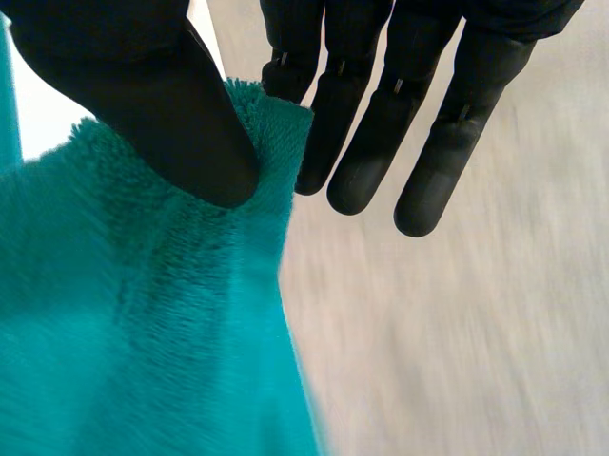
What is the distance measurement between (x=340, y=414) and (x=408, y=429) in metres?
0.099

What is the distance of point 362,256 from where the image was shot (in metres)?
0.590

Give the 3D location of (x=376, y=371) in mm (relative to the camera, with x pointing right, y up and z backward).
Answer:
(111, -218, -552)

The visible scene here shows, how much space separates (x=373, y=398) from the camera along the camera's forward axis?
0.548 metres

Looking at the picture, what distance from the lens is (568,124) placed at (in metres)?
0.525

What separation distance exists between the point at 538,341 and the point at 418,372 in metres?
0.163

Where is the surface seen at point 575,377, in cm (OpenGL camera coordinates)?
(34.8, -19.4, -47.2)

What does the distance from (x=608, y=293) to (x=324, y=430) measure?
43.1 cm

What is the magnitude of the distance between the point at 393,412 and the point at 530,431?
172mm

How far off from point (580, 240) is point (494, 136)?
18.6 cm

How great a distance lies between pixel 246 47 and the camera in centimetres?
74.0

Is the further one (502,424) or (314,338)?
(314,338)

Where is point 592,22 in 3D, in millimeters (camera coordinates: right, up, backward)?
(421, 294, -538)

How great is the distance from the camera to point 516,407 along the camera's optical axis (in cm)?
48.7

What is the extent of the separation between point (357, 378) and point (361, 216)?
0.816ft

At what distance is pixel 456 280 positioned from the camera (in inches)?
21.19

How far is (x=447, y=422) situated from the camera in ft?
1.674

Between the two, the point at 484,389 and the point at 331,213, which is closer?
the point at 484,389

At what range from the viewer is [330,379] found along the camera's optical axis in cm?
57.3

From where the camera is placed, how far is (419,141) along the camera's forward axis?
592mm
